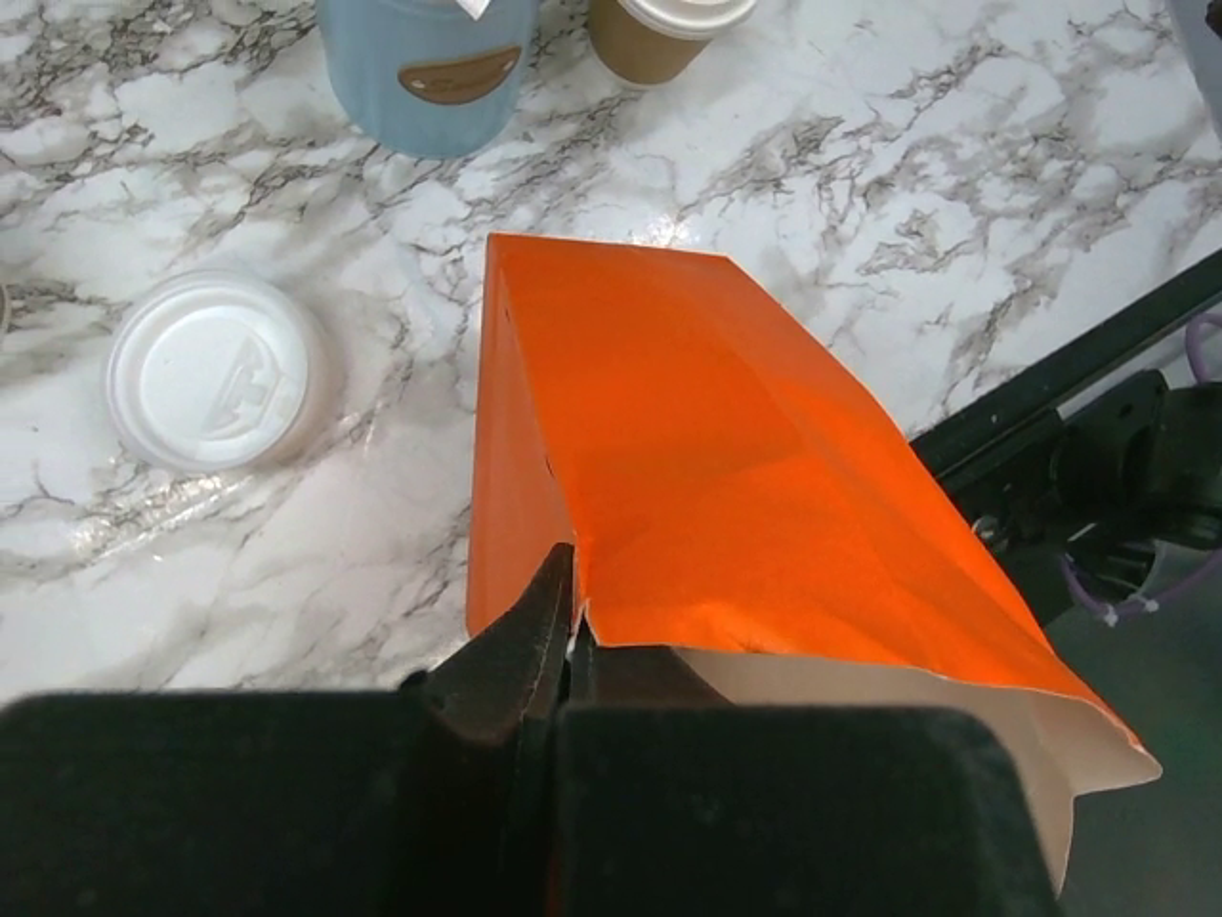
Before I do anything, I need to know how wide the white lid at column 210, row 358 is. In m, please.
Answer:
0.088
